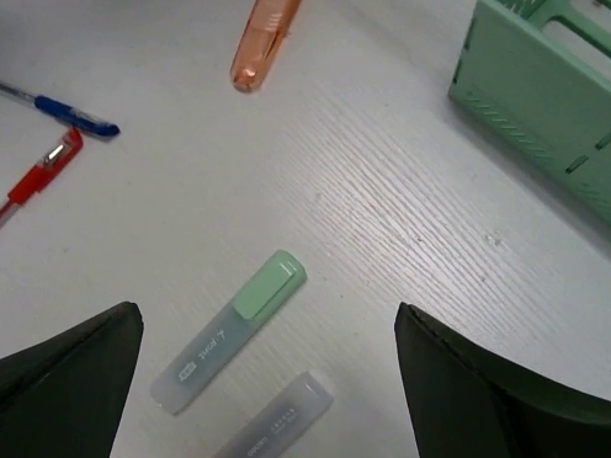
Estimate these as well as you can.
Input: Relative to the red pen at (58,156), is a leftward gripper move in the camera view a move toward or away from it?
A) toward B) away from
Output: A)
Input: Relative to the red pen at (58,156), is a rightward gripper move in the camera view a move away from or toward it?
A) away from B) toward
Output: A)
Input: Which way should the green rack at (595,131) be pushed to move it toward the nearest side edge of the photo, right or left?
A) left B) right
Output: B)
